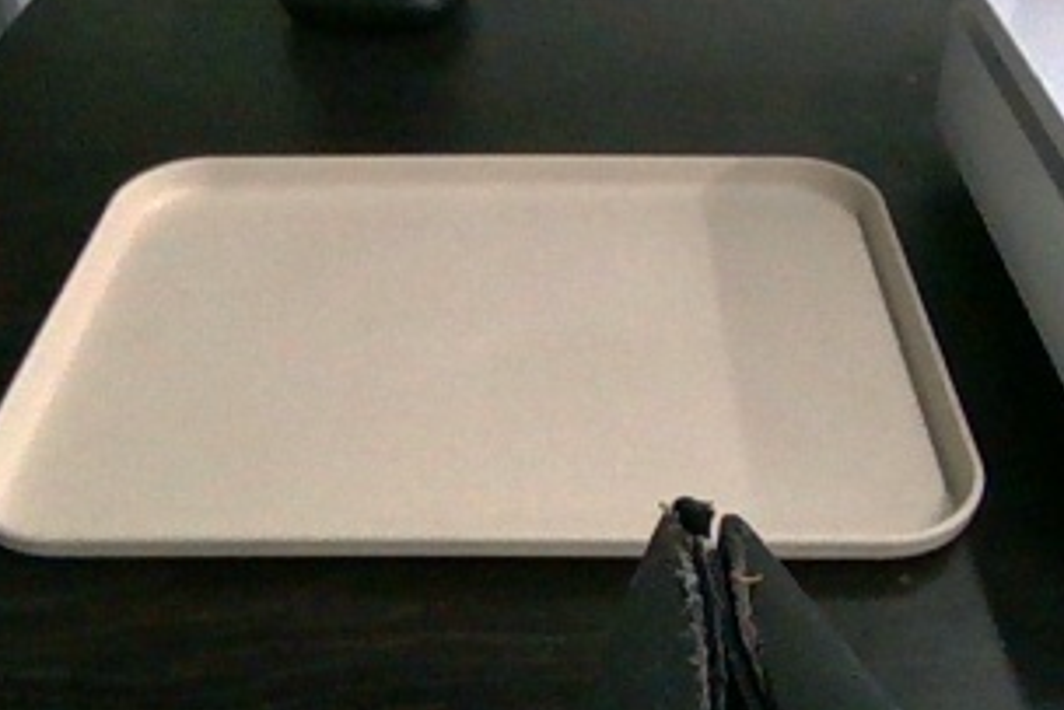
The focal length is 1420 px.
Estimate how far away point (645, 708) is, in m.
0.078
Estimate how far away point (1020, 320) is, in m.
0.497
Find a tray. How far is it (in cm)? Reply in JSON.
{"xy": [302, 355], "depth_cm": 48.5}
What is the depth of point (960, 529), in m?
0.408
